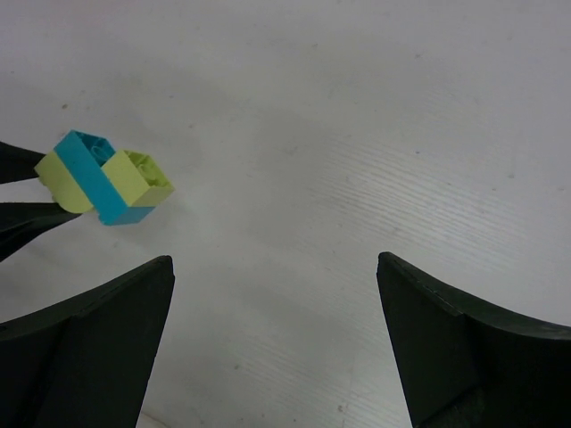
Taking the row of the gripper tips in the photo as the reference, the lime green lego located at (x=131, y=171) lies above it.
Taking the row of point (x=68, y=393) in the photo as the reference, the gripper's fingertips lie above it.
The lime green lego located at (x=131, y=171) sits 12 cm from the gripper's fingertips.
